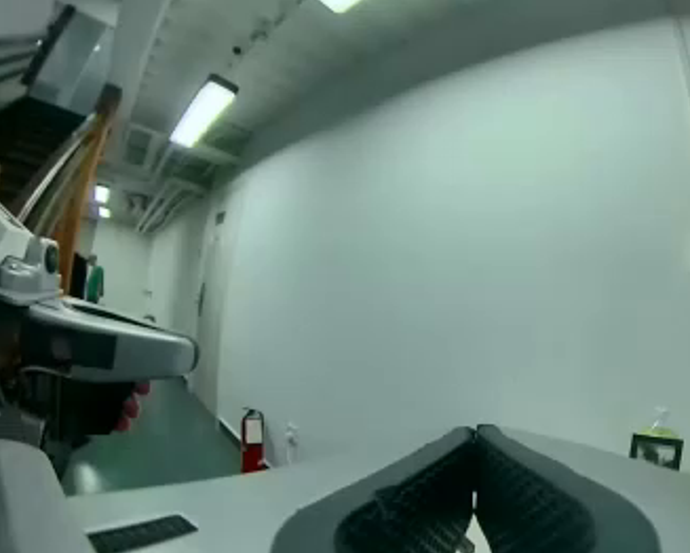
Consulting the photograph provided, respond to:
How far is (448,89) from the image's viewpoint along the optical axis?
1264 millimetres

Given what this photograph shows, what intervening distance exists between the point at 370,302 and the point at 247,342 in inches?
52.72

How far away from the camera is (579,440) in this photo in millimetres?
653

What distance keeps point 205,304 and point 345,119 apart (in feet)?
7.90

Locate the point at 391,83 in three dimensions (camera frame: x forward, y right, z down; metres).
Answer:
(1.619, 0.187, -1.055)

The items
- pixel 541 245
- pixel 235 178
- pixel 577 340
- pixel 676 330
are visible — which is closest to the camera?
pixel 676 330

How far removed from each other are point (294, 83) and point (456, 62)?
1470 mm

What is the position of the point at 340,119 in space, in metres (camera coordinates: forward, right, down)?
(1.944, -0.073, -0.963)

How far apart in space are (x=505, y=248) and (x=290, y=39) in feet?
6.26

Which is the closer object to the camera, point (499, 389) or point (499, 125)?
point (499, 389)

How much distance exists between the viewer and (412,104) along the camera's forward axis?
1.44 metres

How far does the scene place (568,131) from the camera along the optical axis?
79.8cm

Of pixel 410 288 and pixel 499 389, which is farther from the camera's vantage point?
pixel 410 288

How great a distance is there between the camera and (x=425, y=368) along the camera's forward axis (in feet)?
3.69

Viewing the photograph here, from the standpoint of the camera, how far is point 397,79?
1579 millimetres

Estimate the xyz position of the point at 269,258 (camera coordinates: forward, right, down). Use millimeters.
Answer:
(2330, -523, -120)

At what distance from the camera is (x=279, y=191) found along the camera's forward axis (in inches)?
94.78

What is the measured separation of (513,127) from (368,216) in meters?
0.77

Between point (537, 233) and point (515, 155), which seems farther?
point (515, 155)

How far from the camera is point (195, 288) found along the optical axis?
388.1 centimetres

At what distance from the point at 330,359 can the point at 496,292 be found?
3.036 feet

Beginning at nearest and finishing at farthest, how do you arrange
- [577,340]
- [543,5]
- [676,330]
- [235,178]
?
[676,330], [577,340], [543,5], [235,178]

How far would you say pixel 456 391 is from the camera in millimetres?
1003
